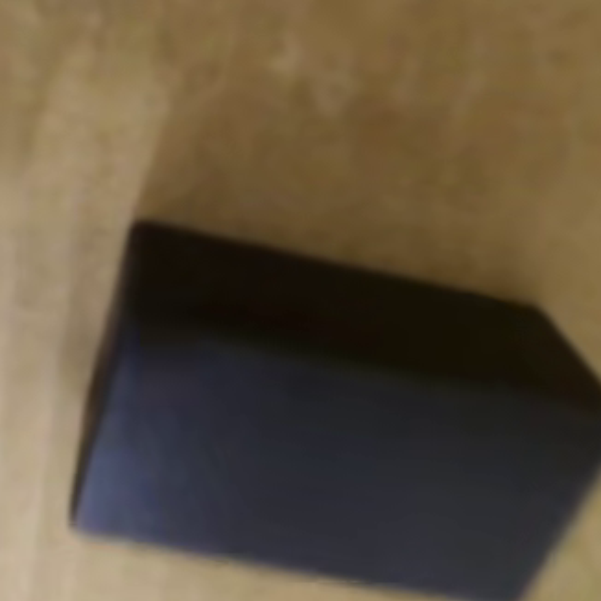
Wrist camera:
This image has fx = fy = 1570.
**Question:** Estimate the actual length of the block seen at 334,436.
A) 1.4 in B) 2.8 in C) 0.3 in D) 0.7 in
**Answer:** A

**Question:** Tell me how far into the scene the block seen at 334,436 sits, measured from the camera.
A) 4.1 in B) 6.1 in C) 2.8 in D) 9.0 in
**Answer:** A

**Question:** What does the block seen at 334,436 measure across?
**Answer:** 0.9 in

